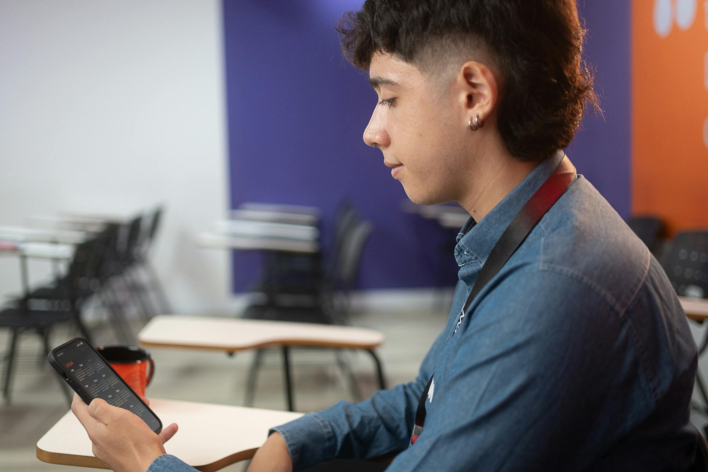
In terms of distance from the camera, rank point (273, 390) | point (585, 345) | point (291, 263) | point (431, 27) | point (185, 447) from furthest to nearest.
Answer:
point (291, 263) > point (273, 390) > point (185, 447) > point (431, 27) > point (585, 345)

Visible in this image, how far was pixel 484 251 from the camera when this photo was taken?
2.91 ft

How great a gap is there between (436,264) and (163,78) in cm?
281

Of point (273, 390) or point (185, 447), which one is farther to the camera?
point (273, 390)

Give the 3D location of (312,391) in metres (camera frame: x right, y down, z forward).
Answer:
(-0.23, 0.84, 3.30)

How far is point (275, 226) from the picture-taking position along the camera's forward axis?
14.8 ft

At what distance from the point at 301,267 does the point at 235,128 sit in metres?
1.42

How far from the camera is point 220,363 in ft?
12.6

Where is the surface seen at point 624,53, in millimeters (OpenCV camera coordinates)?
(2187, -1479, 5086)

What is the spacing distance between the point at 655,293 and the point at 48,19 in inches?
212

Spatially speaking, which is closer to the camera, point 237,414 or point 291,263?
point 237,414

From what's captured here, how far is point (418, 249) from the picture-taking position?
5.38 meters

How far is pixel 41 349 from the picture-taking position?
400cm

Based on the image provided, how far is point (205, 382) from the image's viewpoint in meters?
3.48

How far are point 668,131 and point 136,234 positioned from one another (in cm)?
347

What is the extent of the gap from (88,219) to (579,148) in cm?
403

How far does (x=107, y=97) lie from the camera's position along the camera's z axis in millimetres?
5026

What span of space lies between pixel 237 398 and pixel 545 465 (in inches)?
109

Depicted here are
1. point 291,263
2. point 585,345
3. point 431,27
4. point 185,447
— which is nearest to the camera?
point 585,345

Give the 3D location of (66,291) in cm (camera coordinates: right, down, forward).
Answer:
(-153, 30, 321)

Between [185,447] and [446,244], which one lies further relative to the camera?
[446,244]

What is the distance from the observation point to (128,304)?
16.6 ft

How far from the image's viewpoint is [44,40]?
193 inches
